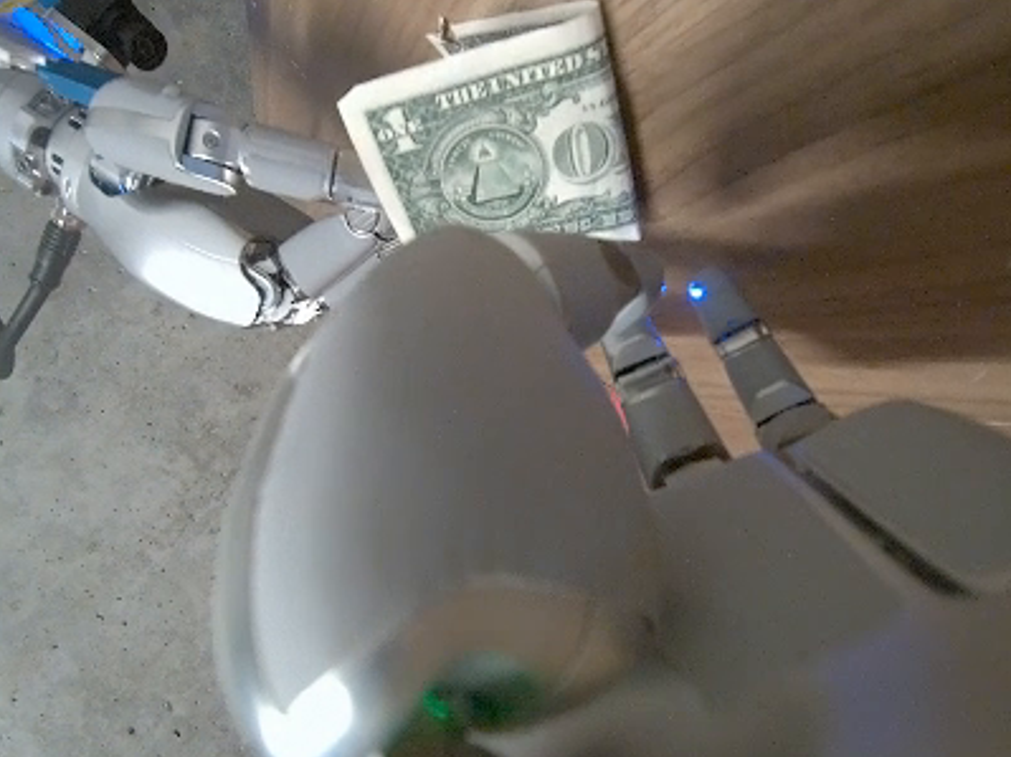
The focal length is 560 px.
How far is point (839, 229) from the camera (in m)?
0.141
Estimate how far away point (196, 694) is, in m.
0.813
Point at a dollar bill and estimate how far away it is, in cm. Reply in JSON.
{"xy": [485, 130], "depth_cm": 16.2}
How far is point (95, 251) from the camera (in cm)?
77.8
